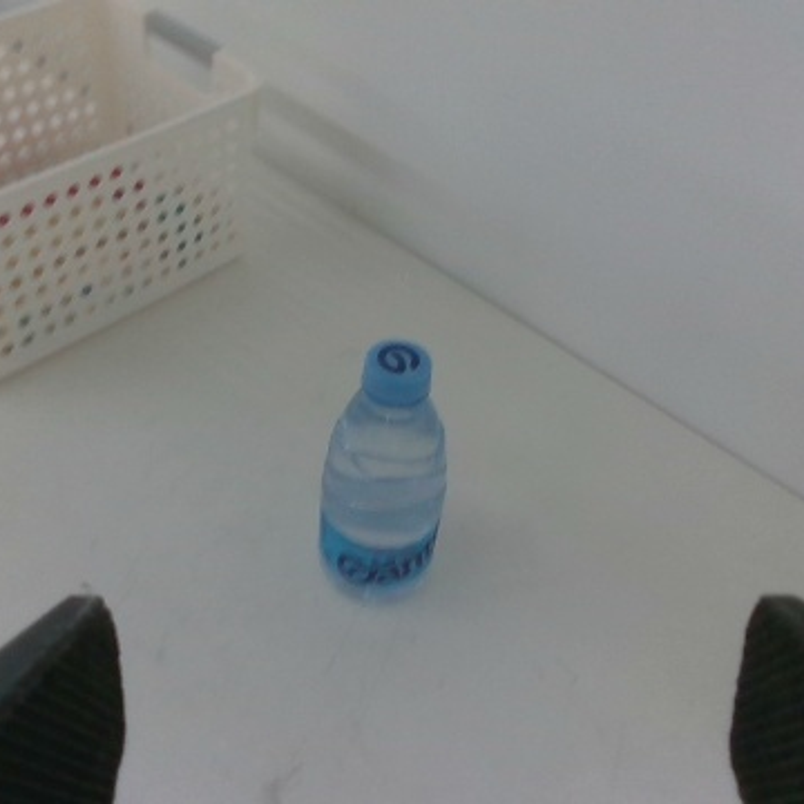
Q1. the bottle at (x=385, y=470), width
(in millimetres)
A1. 58 mm

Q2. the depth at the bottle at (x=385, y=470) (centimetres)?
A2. 47.1 cm

